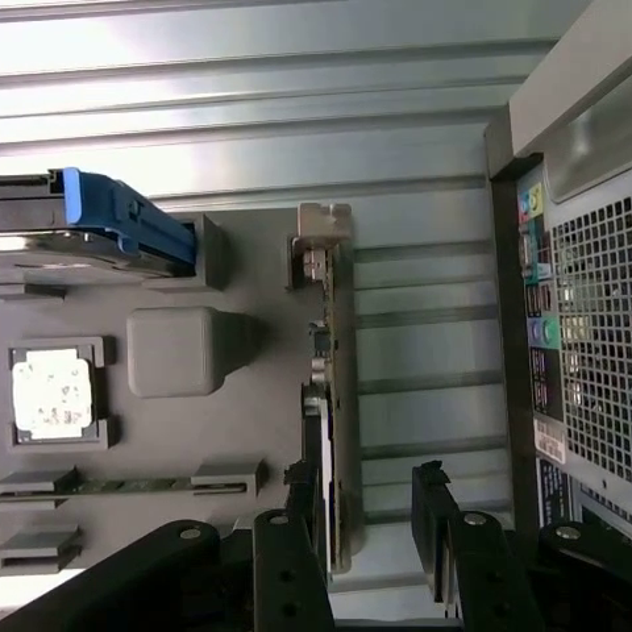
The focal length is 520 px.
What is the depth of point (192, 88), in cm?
31.0
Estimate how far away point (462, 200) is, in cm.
31.1
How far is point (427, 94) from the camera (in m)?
0.310
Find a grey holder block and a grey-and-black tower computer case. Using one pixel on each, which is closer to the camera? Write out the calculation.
Grey holder block: pixel (38, 552), depth ≈ 28.1 cm
Grey-and-black tower computer case: pixel (623, 152), depth ≈ 18.9 cm
Depths: 18.9 < 28.1
Closer: grey-and-black tower computer case
